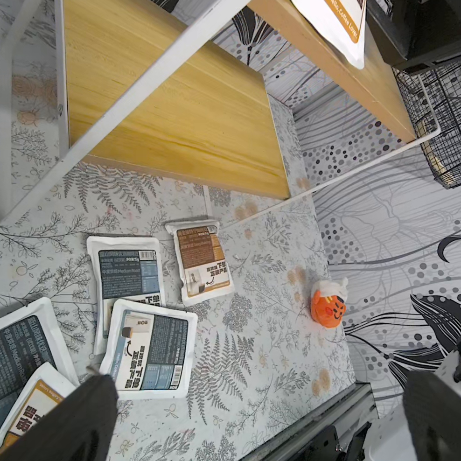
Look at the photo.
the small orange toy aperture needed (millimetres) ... 74
